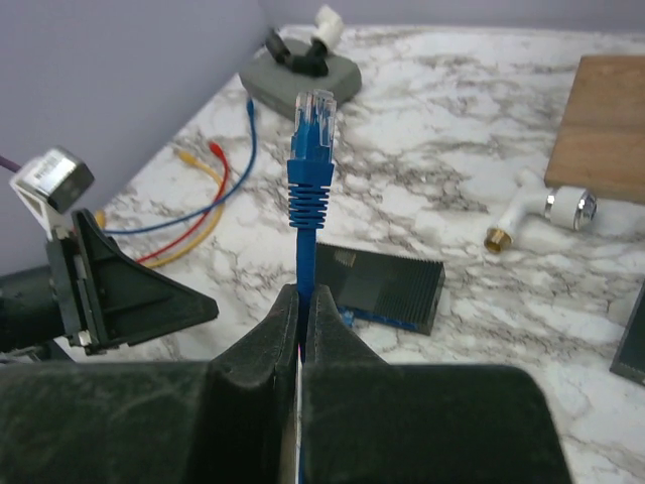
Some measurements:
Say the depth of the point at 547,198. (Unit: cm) 37.8
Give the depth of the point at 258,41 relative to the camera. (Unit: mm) 852
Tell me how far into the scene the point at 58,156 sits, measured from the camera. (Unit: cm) 29.7
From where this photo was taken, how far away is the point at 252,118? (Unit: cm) 64.7
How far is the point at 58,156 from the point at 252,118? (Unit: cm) 38.6
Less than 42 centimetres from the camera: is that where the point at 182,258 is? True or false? false
